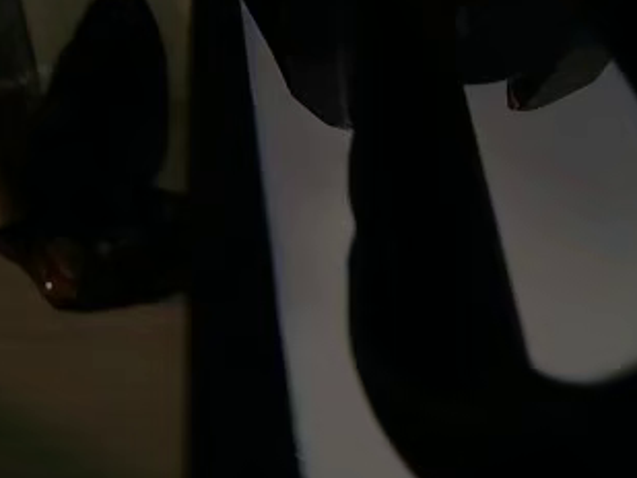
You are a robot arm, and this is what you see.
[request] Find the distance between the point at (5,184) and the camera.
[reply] 597 millimeters
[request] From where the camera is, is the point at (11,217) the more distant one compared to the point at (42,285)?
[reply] no
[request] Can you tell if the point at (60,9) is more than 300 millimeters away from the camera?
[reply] yes
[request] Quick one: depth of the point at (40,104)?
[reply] 634 millimeters
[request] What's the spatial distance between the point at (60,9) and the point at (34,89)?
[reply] 80 millimeters
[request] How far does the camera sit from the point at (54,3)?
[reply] 663 millimeters
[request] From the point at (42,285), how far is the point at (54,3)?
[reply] 246 millimeters
